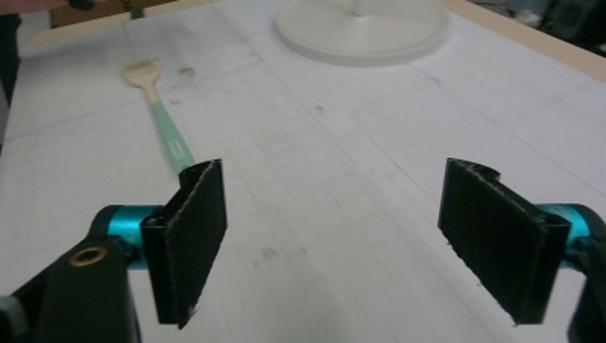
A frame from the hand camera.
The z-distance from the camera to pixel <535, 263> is 70 mm.
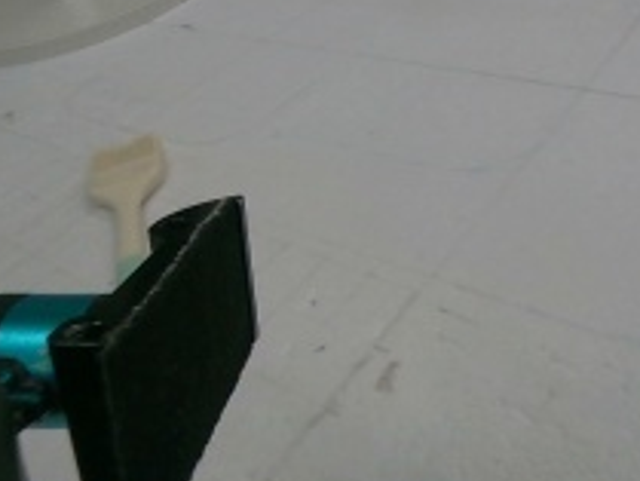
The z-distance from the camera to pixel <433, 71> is 320 mm.
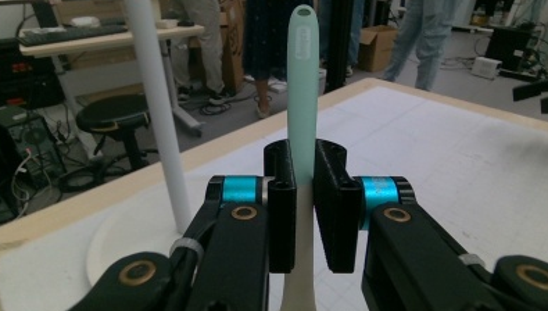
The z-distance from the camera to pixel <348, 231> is 79 mm.
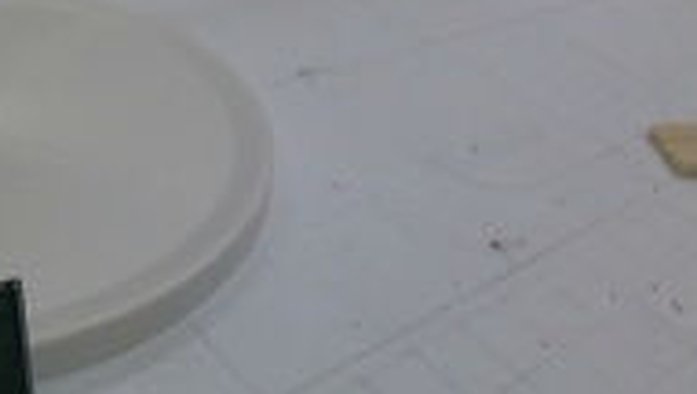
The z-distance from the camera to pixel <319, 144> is 294 mm.
